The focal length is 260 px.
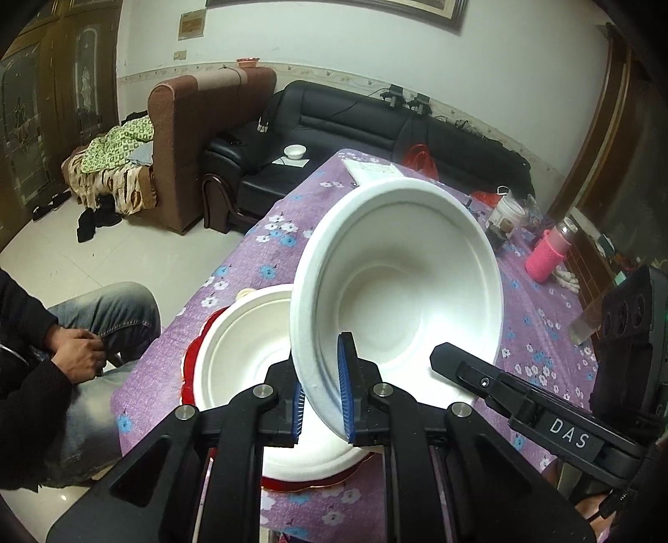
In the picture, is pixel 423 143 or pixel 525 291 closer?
pixel 525 291

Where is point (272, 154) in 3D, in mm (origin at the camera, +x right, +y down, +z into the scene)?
(-281, -689, 1355)

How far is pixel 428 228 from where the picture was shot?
13.7 centimetres

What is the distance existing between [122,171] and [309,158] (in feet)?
3.895

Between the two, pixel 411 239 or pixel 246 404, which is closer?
pixel 246 404

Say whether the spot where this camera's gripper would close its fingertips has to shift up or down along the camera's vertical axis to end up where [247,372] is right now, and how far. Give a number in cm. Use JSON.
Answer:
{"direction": "down", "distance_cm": 4.4}

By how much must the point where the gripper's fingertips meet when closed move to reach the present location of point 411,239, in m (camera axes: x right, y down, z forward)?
(0.052, -0.055, 0.011)

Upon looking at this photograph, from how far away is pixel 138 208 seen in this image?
1.241m

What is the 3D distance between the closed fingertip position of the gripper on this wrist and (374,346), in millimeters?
33

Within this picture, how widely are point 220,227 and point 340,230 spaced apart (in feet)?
4.930

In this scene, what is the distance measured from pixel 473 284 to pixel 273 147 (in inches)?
58.73

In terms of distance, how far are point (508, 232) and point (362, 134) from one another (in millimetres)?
1175

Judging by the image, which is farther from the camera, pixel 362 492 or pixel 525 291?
pixel 525 291

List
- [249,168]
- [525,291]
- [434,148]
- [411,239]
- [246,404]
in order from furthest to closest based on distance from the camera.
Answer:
[434,148]
[249,168]
[525,291]
[411,239]
[246,404]

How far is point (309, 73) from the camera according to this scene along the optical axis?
4.603 ft

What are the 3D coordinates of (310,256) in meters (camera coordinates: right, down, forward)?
(-0.004, -0.006, 0.096)

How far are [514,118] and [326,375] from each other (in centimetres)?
202.7

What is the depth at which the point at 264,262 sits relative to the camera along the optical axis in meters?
0.354

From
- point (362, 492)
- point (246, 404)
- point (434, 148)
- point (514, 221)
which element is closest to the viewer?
point (246, 404)

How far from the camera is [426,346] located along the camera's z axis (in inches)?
5.74

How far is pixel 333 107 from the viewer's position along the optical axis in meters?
1.329

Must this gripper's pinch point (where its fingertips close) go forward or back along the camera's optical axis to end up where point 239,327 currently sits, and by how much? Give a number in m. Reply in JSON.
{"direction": "forward", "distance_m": 0.052}

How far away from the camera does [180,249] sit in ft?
4.352

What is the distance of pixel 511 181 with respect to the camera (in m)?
1.258

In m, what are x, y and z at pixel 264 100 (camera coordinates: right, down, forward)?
(-0.387, -1.175, 1.429)

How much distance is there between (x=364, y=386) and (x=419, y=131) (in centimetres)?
161.0

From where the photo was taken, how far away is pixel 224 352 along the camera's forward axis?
6.96 inches
